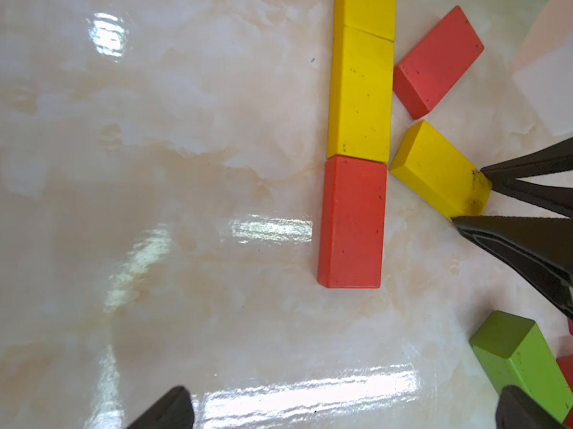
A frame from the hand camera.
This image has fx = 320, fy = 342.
I need to know which of the spot at (396, 305) and the spot at (19, 387) is farther from the camera.
the spot at (396, 305)
How much distance separates the camera from the spot at (340, 392)? (Unit: mm)
about 164mm
How far would I have to move to get from the spot at (572, 71) to the spot at (396, 305) in a straight line? (Unit: mm)
about 138mm
Which has more distance from the camera: the spot at (10, 145) or the spot at (572, 71)?
the spot at (10, 145)
Say the depth of the spot at (99, 155). (Unit: mm)
about 144mm
How far does the camera sit from the spot at (355, 241)? (Unit: mm)
about 153mm
